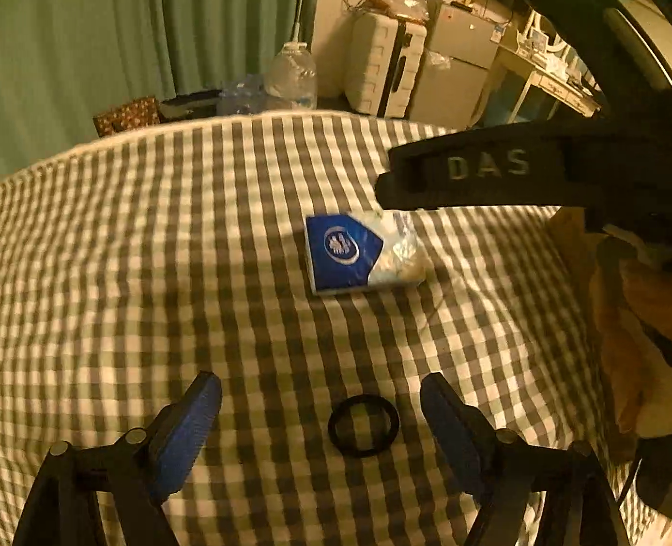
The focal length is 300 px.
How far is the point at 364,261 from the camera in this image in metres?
0.184

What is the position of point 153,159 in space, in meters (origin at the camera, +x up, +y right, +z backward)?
(0.109, -0.167, -0.223)

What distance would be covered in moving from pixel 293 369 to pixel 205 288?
0.256ft

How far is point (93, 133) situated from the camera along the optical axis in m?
0.830

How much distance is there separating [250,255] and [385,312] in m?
0.098

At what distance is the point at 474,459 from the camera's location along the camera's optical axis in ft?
0.213

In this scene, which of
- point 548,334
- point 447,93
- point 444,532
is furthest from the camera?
point 447,93

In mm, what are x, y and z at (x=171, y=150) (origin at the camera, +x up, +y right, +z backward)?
(119, -152, -230)

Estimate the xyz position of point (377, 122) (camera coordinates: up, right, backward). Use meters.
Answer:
(0.160, 0.046, -0.283)

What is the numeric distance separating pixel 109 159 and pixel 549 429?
1.503 ft

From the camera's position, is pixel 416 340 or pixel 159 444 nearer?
pixel 159 444

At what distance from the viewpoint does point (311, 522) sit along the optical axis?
0.395 ft

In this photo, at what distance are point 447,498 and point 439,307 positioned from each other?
0.130m

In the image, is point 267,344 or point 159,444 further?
point 267,344

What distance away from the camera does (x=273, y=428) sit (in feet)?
0.478

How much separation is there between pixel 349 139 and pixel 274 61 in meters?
1.174

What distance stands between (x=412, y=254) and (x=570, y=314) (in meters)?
0.179

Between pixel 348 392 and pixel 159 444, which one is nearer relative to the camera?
pixel 159 444

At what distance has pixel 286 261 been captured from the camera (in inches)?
7.77

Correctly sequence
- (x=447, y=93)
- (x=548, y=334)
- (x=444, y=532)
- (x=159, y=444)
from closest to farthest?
1. (x=159, y=444)
2. (x=444, y=532)
3. (x=548, y=334)
4. (x=447, y=93)

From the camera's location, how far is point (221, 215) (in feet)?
0.681

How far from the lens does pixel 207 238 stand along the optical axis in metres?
0.197

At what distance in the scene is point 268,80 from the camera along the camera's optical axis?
110.6 cm
